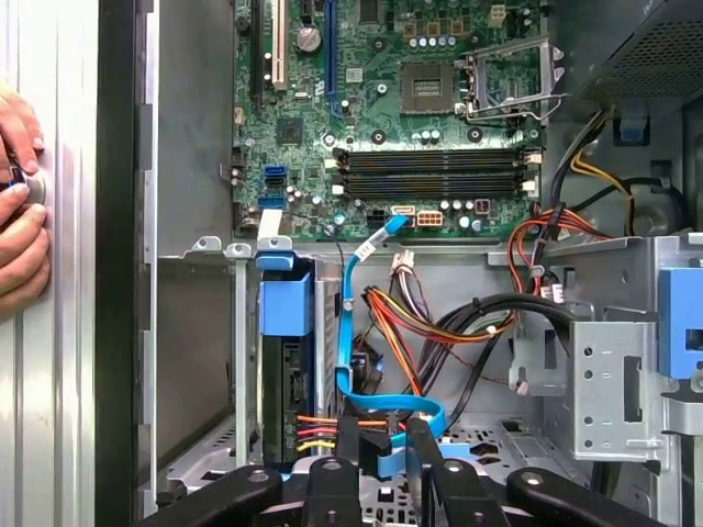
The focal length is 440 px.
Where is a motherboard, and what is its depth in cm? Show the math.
Position in the image: (379, 109)
Opposite edges: (234, 120), (540, 120)
Size in the image = 540 − 234 = 306 px
Actual size ≈ 24.0 cm
Distance = focal length × actual size / size in the image = 440 × 24.0 / 306 = 34.5 cm
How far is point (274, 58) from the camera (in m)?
0.34
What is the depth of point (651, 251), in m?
0.19
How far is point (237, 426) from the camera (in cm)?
21.2
